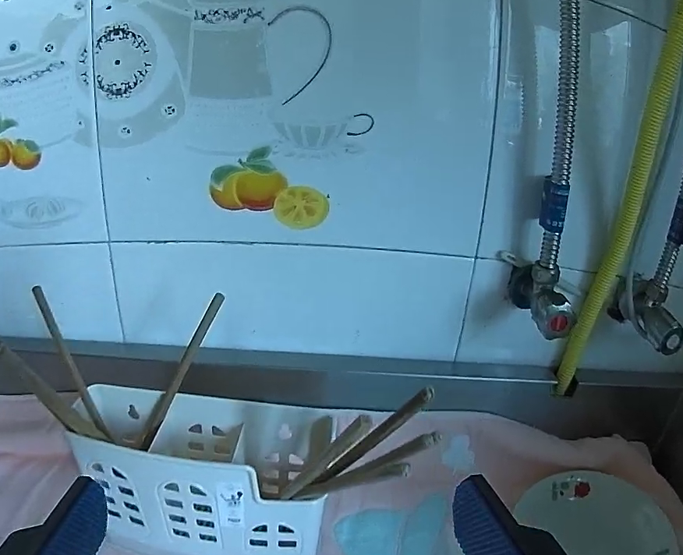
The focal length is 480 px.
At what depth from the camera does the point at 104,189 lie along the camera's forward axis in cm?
38.2

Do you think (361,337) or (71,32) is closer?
(71,32)

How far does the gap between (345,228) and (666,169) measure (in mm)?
298

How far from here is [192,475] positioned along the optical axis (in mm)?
282

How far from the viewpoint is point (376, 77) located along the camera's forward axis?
0.356 m

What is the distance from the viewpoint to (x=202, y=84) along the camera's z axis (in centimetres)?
35.3

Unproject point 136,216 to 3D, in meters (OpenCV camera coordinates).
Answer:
(-0.178, -0.058, 0.395)

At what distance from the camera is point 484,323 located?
1.458 feet

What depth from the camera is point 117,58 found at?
13.27 inches

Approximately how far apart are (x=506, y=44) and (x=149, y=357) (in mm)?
426

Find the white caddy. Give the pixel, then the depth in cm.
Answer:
[199, 508], 29.7 cm

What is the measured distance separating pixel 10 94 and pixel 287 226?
11.30 inches

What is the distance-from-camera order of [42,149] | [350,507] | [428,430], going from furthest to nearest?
1. [428,430]
2. [350,507]
3. [42,149]

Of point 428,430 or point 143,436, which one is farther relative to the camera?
point 428,430

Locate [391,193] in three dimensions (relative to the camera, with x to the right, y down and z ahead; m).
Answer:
(0.042, -0.070, 0.395)

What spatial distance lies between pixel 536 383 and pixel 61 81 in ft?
1.711

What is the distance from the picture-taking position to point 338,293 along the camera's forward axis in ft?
1.411

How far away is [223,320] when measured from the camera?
1.440ft
